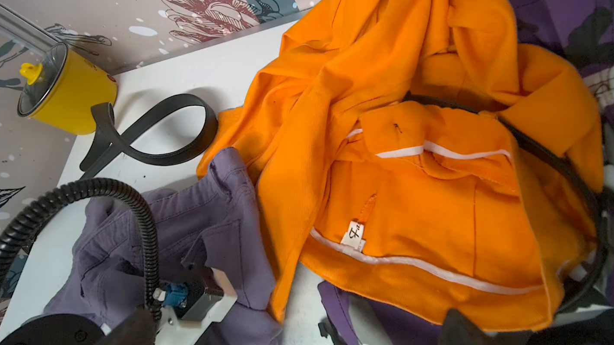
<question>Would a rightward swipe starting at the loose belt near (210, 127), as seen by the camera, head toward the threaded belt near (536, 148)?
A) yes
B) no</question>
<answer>A</answer>
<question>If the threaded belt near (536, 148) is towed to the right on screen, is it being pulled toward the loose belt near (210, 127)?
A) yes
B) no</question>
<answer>B</answer>
